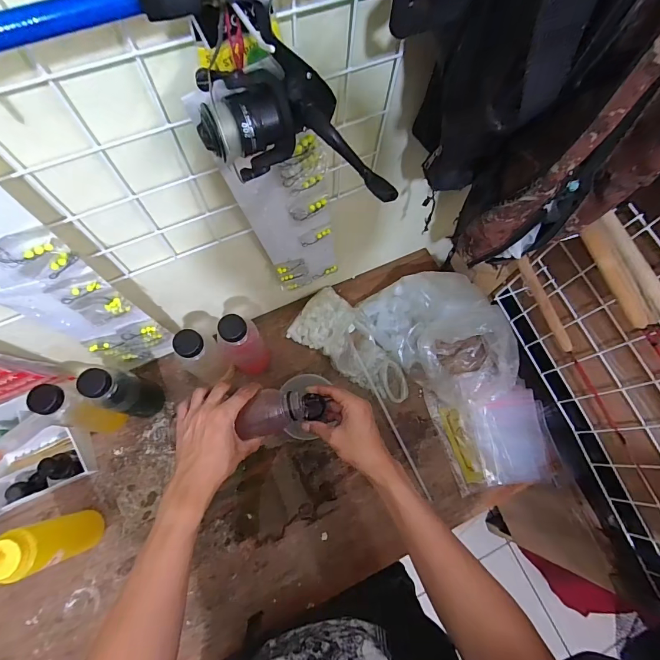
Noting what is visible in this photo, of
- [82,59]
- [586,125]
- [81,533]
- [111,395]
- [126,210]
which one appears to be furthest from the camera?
[81,533]

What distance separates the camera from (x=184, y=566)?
0.389 meters

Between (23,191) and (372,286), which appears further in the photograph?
(372,286)

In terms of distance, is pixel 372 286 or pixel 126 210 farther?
pixel 372 286

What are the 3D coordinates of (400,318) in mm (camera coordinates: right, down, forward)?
(136, -22, 717)

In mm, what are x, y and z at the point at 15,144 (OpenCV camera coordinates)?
(-233, -137, 275)

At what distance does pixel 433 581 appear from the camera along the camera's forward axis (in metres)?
0.410

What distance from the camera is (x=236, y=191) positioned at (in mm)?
379

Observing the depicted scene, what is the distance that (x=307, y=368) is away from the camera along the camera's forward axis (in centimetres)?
72.1

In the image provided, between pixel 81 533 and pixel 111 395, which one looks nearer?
pixel 111 395

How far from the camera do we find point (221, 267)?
1.800 feet

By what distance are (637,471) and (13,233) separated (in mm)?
843

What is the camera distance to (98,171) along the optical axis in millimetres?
320

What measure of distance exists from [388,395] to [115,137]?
1.845 feet

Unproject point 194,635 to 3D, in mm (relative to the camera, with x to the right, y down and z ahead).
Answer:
(-211, 477, 579)

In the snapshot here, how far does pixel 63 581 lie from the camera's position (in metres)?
0.591

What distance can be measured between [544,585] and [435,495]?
96.7cm

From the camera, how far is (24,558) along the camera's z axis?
453 mm

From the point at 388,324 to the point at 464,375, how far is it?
0.583 ft

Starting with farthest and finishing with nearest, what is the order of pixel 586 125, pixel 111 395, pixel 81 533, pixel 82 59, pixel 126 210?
pixel 81 533
pixel 111 395
pixel 126 210
pixel 586 125
pixel 82 59

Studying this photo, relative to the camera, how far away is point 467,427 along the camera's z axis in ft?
2.290

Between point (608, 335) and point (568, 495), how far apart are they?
16.08 inches

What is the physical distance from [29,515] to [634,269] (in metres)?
0.976
